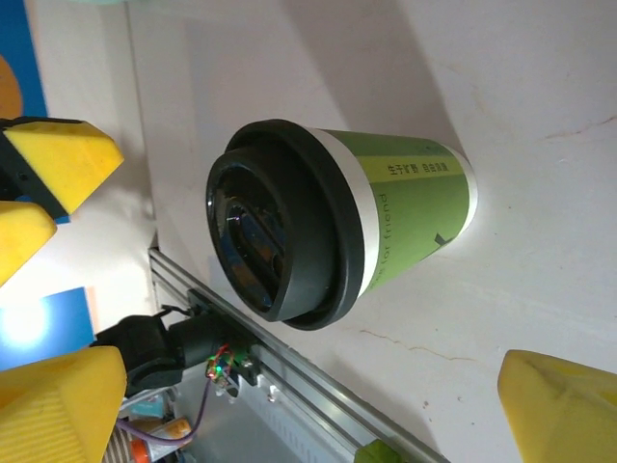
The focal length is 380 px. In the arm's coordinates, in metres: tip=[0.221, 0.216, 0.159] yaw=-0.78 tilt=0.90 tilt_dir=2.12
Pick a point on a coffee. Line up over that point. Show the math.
Coffee: at (386, 227)
Spot straight below the gripper: (547, 249)
Gap right in the picture ~ -0.027 m
Gap up in the picture ~ 0.020 m
Picture right, in the arm's axes = (cos(yaw), sin(yaw)) = (cos(-0.78), sin(-0.78)) = (0.711, -0.703)
Picture up, in the arm's axes = (-sin(yaw), cos(yaw)) = (0.703, 0.711)
Move = gap right * picture right + gap up * picture up = -0.027 * (0.711, -0.703) + 0.020 * (0.703, 0.711) = (-0.005, 0.033) m
Target = tip + move = (0.221, 0.216) + (-0.005, 0.033) = (0.216, 0.249) m
Length of the move = sqrt((-0.005)**2 + 0.033**2) = 0.033 m
Lined up to begin with (within 0.02 m)? 0.033 >= 0.02, so no
